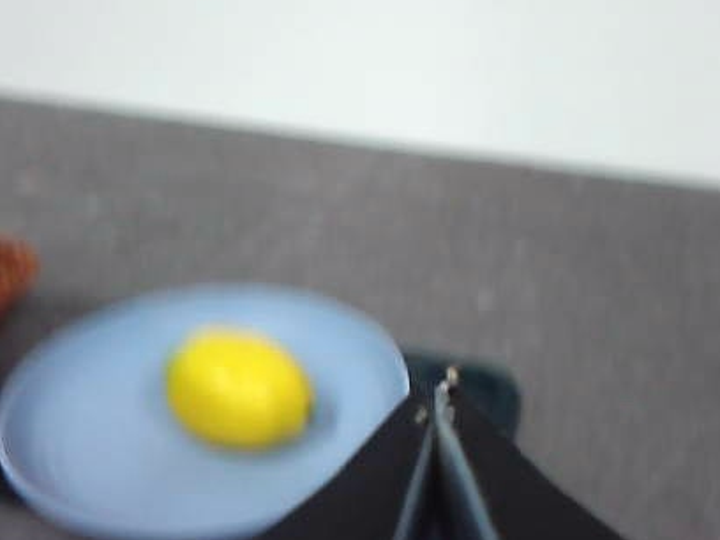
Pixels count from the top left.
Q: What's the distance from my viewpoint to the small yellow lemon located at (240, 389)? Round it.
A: I'd say 0.38 meters.
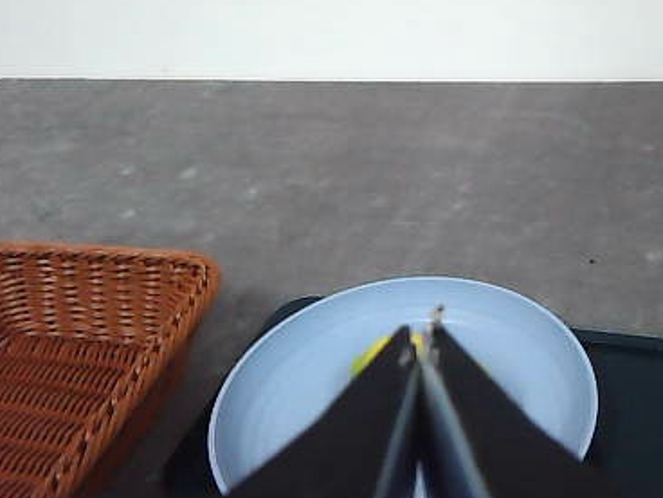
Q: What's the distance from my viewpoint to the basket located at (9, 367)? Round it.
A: I'd say 0.54 meters.
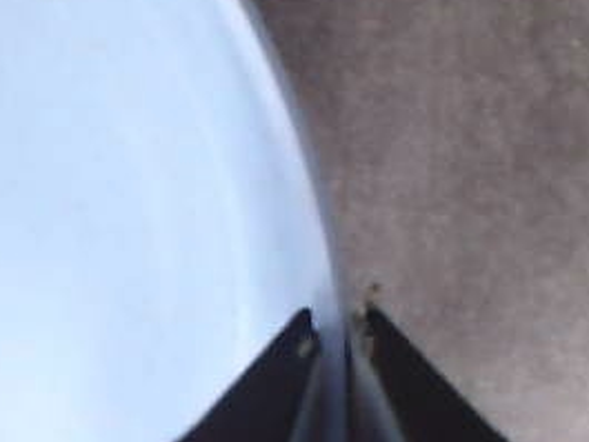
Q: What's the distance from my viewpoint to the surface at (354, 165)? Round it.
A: I'd say 0.25 meters.
